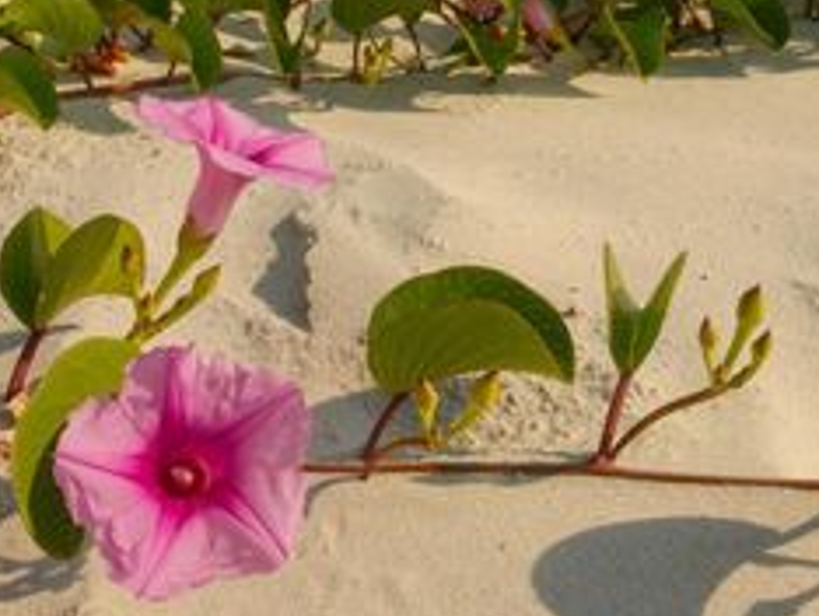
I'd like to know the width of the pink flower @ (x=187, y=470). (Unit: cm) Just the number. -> 5.8
